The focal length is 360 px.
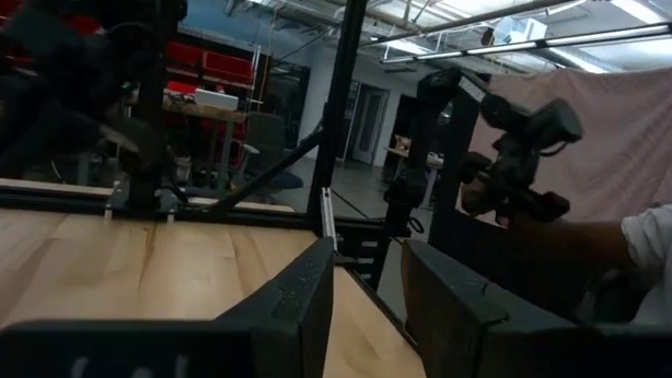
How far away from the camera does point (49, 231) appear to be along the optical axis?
1.831 feet

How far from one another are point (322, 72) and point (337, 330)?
5.19 meters

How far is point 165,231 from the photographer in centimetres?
65.4

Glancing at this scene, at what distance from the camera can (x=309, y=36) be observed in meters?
5.24

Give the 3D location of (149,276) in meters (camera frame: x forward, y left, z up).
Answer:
(0.485, 0.256, -0.121)

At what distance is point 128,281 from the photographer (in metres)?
0.47

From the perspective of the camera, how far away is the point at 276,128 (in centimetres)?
333.4

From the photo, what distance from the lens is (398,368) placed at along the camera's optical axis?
1.332 feet

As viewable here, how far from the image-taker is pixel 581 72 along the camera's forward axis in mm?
2204

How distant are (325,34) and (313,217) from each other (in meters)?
5.07

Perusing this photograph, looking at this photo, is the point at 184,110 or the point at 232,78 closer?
the point at 184,110

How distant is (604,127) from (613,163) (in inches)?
8.97

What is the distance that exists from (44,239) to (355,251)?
1.956ft

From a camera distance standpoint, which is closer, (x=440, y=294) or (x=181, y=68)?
(x=440, y=294)

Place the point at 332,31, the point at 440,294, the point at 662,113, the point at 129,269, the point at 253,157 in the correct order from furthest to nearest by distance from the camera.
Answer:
the point at 332,31 > the point at 253,157 > the point at 662,113 > the point at 129,269 > the point at 440,294

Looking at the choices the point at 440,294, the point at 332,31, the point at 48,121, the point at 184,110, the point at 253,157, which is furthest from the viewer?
the point at 332,31

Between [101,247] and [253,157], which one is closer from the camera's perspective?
[101,247]

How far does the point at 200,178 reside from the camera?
3.03 m

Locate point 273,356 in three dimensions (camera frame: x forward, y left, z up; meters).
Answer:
(0.044, 0.008, -0.021)

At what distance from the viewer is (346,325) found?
473 millimetres

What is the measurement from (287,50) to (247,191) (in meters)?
4.90

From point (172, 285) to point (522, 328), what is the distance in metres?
0.50

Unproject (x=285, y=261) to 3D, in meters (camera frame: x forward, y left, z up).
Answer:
(0.631, 0.091, -0.130)
